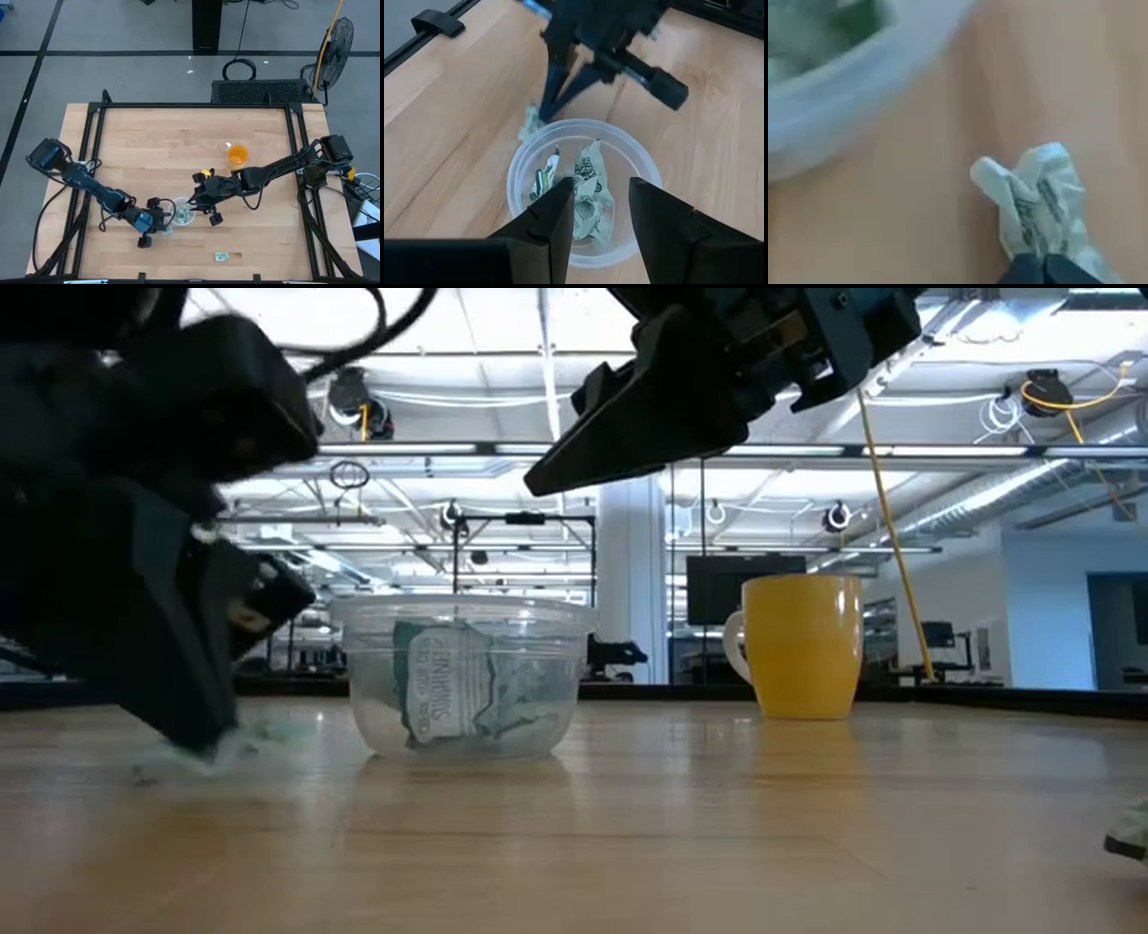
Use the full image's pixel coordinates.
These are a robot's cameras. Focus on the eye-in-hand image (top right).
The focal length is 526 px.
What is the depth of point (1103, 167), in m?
0.128
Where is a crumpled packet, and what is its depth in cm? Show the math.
Position in the image: (1035, 199)
Edge pixels: (1004, 250), (1086, 215)
Apparent size = √((1086 - 1004)² + (250 - 215)²) = 89 px
Physical size ≈ 2.0 cm
Distance = focal length × physical size / apparent size = 526 × 2.0 / 89 = 11.8 cm
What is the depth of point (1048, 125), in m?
0.129
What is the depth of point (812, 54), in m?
0.097
